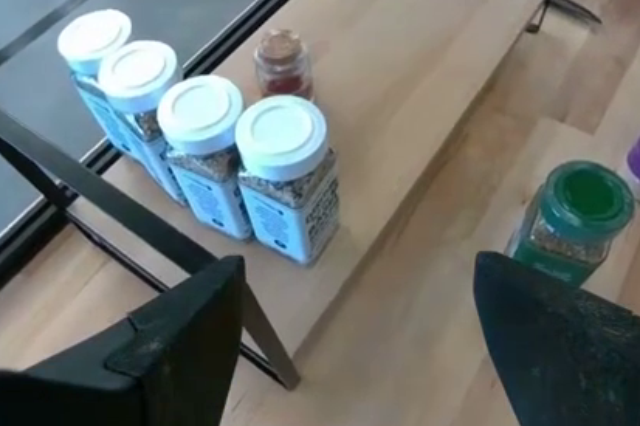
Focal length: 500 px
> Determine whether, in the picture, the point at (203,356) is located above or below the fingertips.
In the picture, the point at (203,356) is below the fingertips.
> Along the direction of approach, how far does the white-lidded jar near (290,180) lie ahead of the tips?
Estimated 132 mm.
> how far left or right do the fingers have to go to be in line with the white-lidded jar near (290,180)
Roughly 19 mm left for the white-lidded jar near (290,180).
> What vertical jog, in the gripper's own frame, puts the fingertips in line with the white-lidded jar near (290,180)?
The up/down move of the end effector in its own frame that lines it up with the white-lidded jar near (290,180) is 22 mm down.
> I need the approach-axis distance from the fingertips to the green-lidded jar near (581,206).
Roughly 142 mm ahead of the tips.
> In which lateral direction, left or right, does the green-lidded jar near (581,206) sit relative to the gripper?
Confirmed: right.
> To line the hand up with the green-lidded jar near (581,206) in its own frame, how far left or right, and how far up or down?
The sideways and vertical offset from the gripper's axis to the green-lidded jar near (581,206) is 129 mm right and 40 mm down.
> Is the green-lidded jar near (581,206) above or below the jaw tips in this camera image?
In the camera image, the green-lidded jar near (581,206) is above the jaw tips.
